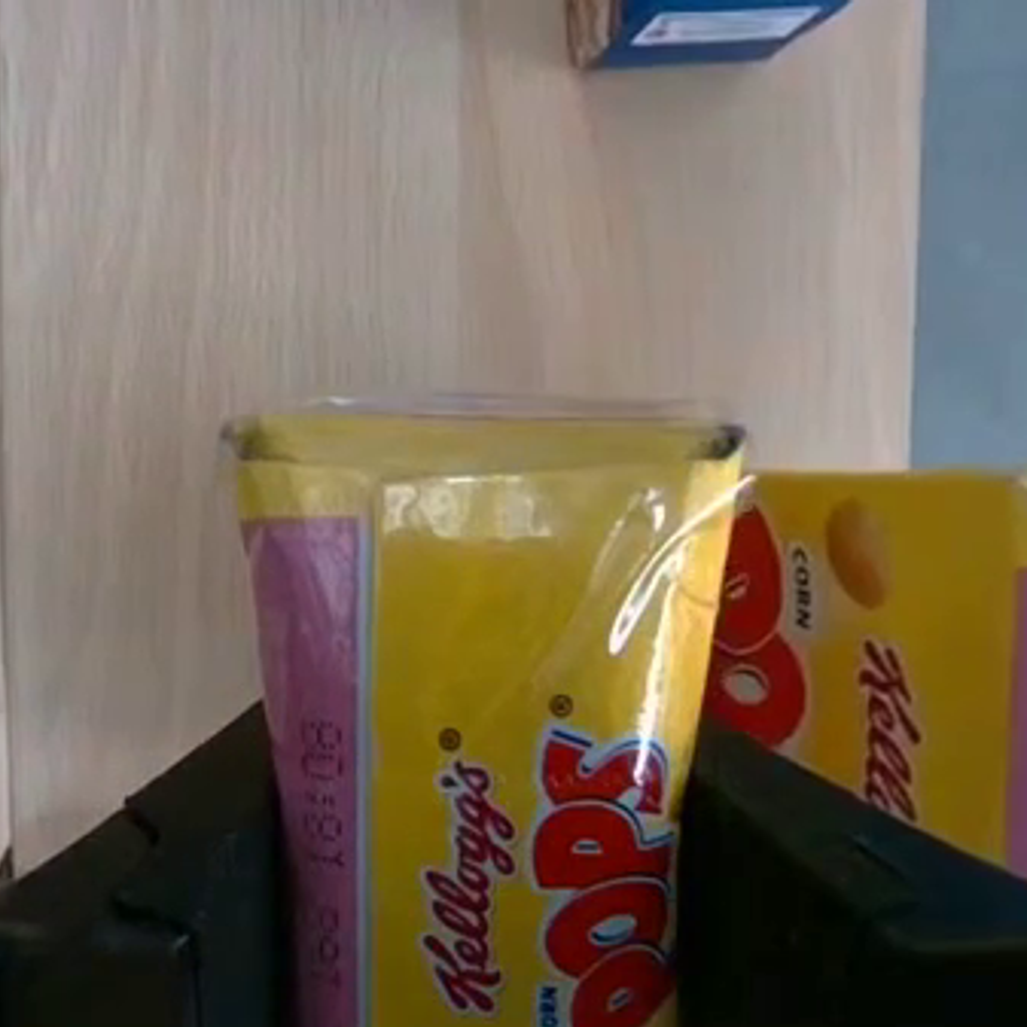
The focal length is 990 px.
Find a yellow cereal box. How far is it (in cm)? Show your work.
Pixel: (486, 547)
Edges: (275, 751), (690, 751)
Apparent span = 690 - 275 = 415 px
Real span ≈ 3.2 cm
Depth = focal length × real span / apparent span = 990 × 3.2 / 415 = 7.6 cm
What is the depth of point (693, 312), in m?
0.212
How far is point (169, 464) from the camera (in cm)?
19.4
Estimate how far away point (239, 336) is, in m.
0.195
